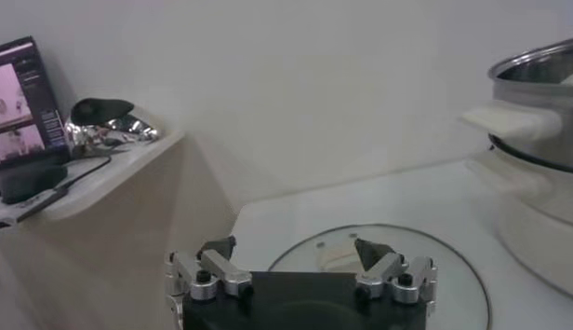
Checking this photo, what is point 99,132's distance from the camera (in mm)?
601

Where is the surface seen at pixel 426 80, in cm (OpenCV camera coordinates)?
(26.9, -16.2, 58.9)

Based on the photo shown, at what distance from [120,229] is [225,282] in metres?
0.758

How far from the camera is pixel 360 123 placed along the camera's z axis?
63.1 cm

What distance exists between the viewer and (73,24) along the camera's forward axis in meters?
0.612

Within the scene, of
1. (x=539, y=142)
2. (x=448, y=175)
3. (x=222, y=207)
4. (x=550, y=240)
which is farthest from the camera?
(x=222, y=207)

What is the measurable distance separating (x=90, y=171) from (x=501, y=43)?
29.11 inches

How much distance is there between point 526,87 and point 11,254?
1.190 m

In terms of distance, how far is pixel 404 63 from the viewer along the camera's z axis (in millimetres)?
583

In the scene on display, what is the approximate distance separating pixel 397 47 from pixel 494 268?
1.323 feet

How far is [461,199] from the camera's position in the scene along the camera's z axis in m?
0.510

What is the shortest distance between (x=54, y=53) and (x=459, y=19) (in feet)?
2.633

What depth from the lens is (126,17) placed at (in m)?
0.598

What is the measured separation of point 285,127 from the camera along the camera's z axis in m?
0.648

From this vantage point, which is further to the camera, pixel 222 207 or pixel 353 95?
pixel 222 207

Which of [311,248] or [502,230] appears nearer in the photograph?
[502,230]

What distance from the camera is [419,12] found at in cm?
54.9

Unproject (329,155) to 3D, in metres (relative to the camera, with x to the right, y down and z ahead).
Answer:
(0.093, -0.021, 0.661)

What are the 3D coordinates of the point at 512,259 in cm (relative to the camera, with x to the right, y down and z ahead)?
(27.7, 11.6, 37.2)

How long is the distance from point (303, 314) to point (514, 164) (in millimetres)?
293

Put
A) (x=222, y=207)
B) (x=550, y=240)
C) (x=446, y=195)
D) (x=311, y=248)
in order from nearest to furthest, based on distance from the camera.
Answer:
(x=550, y=240), (x=311, y=248), (x=446, y=195), (x=222, y=207)

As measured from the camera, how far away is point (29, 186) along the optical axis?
418 millimetres
